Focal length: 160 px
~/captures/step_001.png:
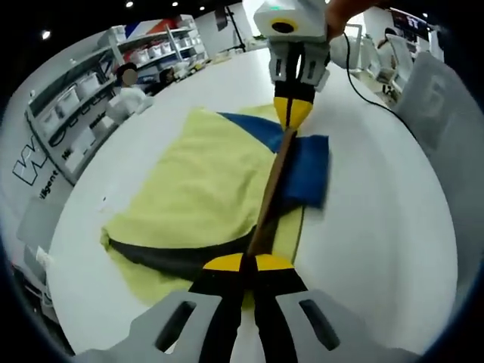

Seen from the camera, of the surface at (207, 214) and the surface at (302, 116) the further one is the surface at (302, 116).
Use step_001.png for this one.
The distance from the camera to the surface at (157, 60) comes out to 2.31 m.
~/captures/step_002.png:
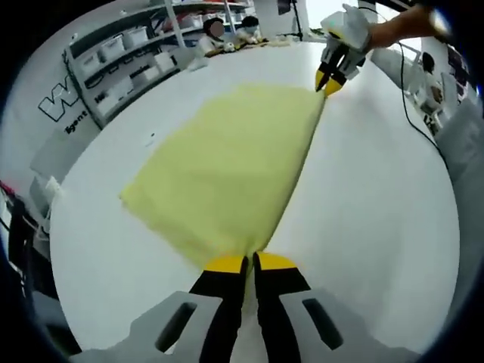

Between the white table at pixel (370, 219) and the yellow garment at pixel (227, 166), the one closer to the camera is the white table.
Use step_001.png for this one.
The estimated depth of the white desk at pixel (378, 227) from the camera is 0.10 m.
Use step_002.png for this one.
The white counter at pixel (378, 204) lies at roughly 0.12 m from the camera.
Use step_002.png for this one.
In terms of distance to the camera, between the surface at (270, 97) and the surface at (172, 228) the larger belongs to the surface at (270, 97).
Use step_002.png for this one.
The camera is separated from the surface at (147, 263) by 0.13 m.
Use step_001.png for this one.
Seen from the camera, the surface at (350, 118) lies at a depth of 0.20 m.
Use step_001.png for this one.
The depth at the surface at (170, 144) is 0.28 m.
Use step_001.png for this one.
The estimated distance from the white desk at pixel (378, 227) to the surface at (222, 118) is 0.26 m.
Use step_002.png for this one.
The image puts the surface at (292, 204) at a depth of 0.14 m.
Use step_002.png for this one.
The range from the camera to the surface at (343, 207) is 0.13 m.
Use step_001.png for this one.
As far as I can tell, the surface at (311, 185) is 0.14 m from the camera.
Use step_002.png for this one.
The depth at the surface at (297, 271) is 0.08 m.
